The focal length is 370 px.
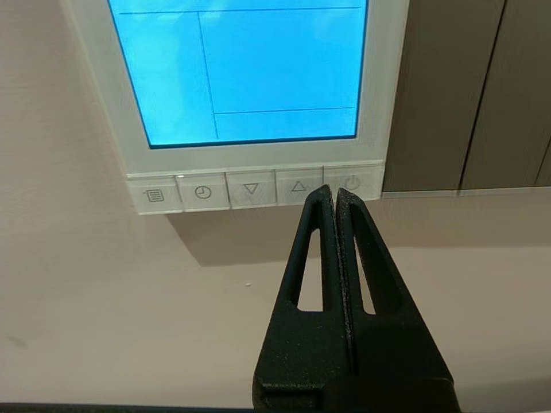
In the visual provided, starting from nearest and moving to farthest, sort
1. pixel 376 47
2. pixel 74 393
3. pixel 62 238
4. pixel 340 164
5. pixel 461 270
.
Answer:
pixel 376 47, pixel 340 164, pixel 62 238, pixel 461 270, pixel 74 393

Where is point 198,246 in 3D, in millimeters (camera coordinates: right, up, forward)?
(-34, -18, 169)

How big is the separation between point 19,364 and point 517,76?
0.890ft

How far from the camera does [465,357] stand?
0.765 feet

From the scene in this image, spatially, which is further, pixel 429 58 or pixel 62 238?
pixel 62 238

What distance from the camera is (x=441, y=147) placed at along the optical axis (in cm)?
12.3

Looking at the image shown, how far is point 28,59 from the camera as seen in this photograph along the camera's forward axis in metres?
0.122

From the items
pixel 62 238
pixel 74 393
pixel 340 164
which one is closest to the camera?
pixel 340 164

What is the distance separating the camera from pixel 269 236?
16.7cm

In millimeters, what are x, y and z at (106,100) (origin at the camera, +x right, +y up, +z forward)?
(-48, 30, 109)

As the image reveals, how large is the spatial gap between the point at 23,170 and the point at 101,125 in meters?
0.037

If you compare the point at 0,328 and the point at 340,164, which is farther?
the point at 0,328

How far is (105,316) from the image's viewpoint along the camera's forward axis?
0.193 m

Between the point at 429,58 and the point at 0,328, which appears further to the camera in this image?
the point at 0,328

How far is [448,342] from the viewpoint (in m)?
0.222

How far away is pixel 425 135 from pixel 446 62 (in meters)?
0.023

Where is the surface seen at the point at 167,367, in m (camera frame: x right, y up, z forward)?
(-0.063, -0.095, 0.222)

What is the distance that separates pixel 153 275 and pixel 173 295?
1.6cm

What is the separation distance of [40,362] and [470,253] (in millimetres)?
238

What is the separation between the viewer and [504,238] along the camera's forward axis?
17.4 cm

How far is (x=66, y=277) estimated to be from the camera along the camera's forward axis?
177 millimetres

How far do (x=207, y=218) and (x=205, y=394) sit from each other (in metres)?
0.143

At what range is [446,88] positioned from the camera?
11.3cm
